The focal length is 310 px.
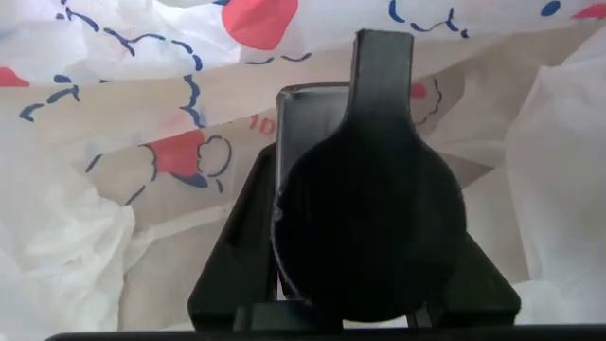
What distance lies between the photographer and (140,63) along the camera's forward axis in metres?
0.10

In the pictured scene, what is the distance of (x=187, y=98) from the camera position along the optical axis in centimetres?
14.0

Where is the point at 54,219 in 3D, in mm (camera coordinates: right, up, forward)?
(-109, -22, 134)

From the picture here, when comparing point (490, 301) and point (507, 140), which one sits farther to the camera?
point (507, 140)

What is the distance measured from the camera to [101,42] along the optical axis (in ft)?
0.33

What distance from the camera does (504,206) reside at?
0.16m

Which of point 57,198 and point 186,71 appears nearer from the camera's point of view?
point 186,71

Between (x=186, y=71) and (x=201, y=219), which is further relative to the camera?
(x=201, y=219)

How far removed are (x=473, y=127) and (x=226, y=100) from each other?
0.488ft

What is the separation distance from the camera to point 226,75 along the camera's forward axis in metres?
0.13

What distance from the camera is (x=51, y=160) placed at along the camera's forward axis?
5.12 inches

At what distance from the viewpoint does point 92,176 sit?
0.513 feet

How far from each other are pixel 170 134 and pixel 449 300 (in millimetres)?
146

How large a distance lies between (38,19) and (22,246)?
91 mm

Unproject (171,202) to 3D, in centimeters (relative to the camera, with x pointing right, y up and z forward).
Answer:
(-7.8, -1.9, 18.5)

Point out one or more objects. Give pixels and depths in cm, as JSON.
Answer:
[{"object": "bag", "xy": [113, 113], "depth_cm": 13.6}]

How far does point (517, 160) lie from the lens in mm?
163

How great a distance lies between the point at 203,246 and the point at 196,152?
56 mm
